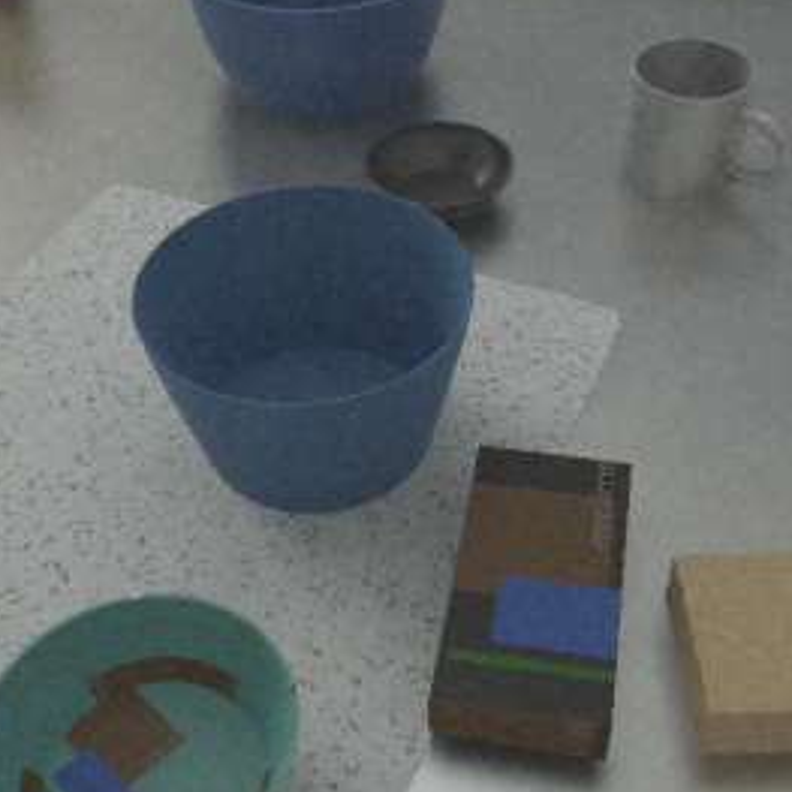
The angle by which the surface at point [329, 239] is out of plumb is 11 deg.
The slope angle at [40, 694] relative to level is 66 deg.
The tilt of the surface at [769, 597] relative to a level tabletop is 0 deg.
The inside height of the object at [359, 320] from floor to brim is 3.5 inches.
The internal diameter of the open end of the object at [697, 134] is 2.7 inches.
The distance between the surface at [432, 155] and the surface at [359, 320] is 7.0 inches.
